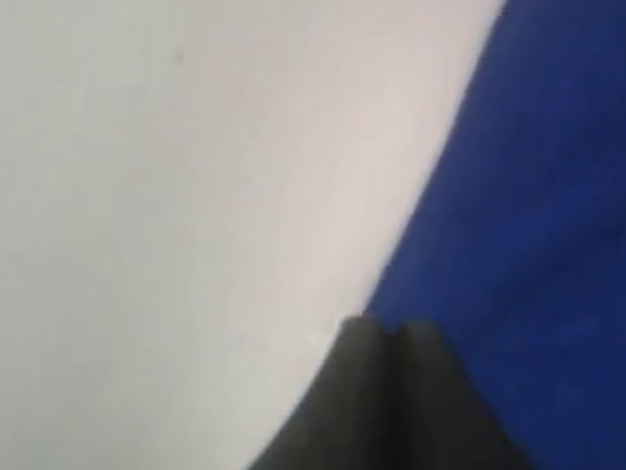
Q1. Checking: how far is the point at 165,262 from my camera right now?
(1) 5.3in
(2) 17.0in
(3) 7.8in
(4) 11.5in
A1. (4) 11.5in

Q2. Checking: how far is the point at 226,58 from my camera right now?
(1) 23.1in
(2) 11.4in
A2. (2) 11.4in

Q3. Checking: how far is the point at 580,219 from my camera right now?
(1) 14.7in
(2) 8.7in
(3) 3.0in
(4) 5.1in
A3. (2) 8.7in

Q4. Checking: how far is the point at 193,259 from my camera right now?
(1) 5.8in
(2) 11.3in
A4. (2) 11.3in

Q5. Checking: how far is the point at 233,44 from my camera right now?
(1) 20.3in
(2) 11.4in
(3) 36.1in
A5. (2) 11.4in

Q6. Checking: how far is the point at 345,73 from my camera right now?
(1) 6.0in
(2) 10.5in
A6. (2) 10.5in

